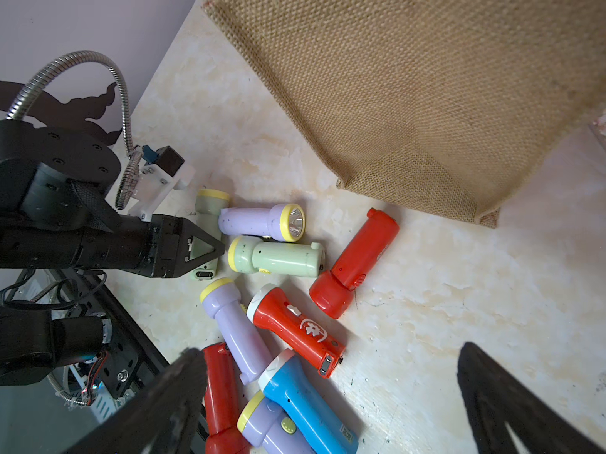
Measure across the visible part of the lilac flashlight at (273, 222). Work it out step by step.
Real size: about 12.2 cm
Opposite edges: (218, 222), (304, 222)
Size in pixels = 304 - 218 = 86 px
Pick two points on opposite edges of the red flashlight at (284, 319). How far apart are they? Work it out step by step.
Real size: about 11.7 cm
Opposite edges: (254, 296), (339, 362)
Size in pixels = sqrt((339 - 254)^2 + (362 - 296)^2) = 108 px
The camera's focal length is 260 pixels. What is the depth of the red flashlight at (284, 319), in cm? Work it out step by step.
Depth = focal length * real size / size in pixels = 260 * 11.7 / 108 = 28.2 cm
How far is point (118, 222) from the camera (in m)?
0.247
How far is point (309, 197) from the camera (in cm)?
36.2
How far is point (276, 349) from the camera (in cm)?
32.8
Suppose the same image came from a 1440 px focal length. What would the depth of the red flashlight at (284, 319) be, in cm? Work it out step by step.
Depth = focal length * real size / size in pixels = 1440 * 11.7 / 108 = 156.0 cm
